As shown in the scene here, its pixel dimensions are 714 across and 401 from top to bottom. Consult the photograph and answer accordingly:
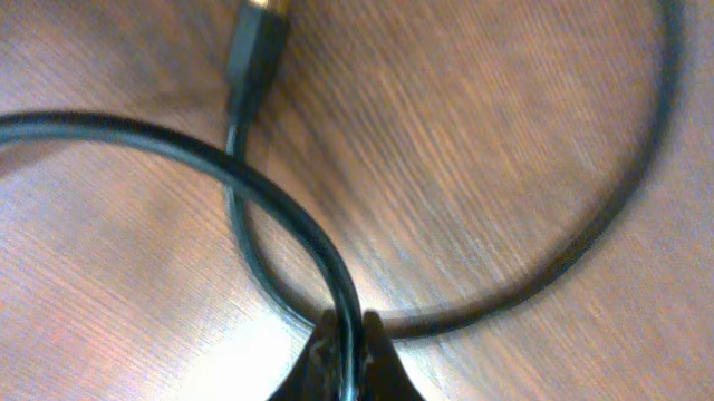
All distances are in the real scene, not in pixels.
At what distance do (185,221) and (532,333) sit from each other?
5.18 inches

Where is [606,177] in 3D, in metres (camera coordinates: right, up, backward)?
(0.086, 0.008, -0.125)

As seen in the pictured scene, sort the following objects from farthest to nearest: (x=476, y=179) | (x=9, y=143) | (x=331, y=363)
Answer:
1. (x=476, y=179)
2. (x=9, y=143)
3. (x=331, y=363)

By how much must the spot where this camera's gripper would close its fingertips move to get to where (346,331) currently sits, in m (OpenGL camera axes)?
(-0.002, 0.005, 0.016)

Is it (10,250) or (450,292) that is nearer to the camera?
(10,250)

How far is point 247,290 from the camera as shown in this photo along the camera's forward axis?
0.366ft

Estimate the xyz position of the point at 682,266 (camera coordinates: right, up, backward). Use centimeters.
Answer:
(13.2, -2.7, -14.6)

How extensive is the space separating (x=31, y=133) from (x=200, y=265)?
51 millimetres

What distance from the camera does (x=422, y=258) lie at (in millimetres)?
120

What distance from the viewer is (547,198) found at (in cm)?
12.3

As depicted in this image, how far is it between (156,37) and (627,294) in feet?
0.606

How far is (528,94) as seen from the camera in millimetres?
110

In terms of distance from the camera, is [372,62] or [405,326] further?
[405,326]

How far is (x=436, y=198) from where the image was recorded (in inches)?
4.51

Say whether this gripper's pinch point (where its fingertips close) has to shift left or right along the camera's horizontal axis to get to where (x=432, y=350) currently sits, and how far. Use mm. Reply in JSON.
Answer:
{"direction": "right", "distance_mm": 28}

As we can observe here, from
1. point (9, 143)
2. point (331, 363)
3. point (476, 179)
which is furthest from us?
point (476, 179)

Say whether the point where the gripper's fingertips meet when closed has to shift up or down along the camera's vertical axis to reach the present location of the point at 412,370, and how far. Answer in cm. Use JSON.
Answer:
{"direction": "down", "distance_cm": 2.9}

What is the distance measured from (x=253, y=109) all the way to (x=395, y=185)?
1.81 inches

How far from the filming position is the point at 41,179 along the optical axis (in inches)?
3.59

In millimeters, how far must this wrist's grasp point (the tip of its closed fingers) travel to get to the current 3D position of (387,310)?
31

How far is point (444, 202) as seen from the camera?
0.379 feet

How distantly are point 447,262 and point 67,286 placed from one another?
4.50 inches

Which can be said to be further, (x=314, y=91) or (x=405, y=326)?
(x=405, y=326)

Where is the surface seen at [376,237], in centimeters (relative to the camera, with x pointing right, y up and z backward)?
(0.6, -1.2, -11.5)

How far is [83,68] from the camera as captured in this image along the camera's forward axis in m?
0.086

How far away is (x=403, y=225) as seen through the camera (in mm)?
115

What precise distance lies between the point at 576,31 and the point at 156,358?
163 mm
